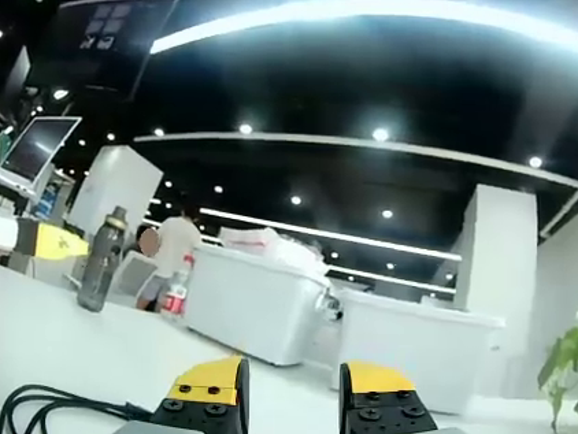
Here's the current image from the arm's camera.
Of pixel x=60, y=199 and pixel x=530, y=284, the more remote from the camera is pixel x=60, y=199.
Of the two, pixel x=425, y=208 and pixel x=381, y=59, the farther is pixel x=425, y=208.
The distance between the lens and pixel x=540, y=304 is 8.6 feet.
The depth of pixel x=481, y=155 is 8.2 feet.
The camera's distance to pixel x=254, y=152 comes out to 13.0 feet.
The straight-line distance between pixel x=540, y=304 and pixel x=425, y=208 is 7.3 feet.
The segment joining pixel x=481, y=155 and pixel x=254, y=152 has a length of 9.5 feet.
